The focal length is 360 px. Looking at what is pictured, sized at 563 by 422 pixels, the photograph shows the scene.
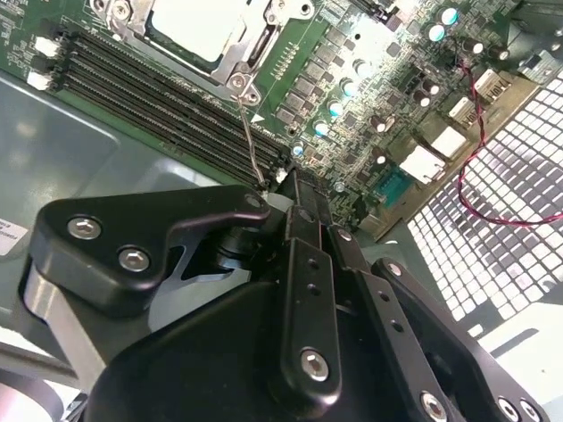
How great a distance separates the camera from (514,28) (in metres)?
0.195

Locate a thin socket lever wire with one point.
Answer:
[252, 152]

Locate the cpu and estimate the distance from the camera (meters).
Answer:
(195, 23), 0.184 meters

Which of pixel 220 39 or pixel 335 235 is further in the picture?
pixel 220 39

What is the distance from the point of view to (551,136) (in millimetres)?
159

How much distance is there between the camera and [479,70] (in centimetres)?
19.8

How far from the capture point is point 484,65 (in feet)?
0.650

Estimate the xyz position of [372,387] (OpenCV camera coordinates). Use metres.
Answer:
(0.019, 0.037, 0.073)

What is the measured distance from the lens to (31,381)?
25.0 centimetres

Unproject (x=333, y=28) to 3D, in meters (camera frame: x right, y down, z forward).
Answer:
(0.028, -0.099, 0.190)

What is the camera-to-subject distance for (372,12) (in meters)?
0.185

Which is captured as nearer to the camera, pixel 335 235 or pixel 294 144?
pixel 335 235

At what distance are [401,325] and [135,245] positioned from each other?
0.212ft

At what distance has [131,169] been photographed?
0.219 meters

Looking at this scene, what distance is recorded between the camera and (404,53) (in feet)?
0.661

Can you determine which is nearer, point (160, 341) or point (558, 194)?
point (160, 341)

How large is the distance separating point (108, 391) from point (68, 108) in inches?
8.32

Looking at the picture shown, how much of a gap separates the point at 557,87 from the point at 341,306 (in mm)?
162

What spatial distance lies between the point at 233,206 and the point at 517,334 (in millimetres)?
113
